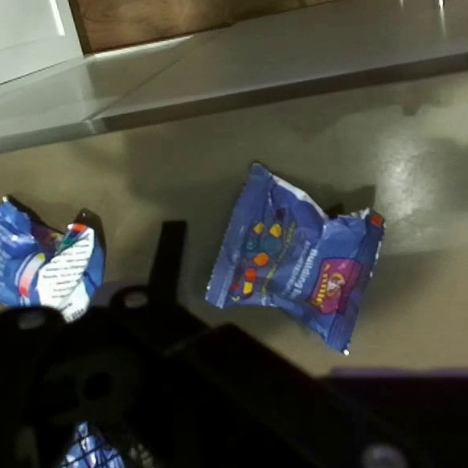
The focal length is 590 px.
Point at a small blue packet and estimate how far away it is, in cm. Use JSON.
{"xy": [297, 259], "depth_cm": 24.0}
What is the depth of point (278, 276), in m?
0.243
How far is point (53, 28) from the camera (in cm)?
107.1
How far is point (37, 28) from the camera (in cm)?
101.6
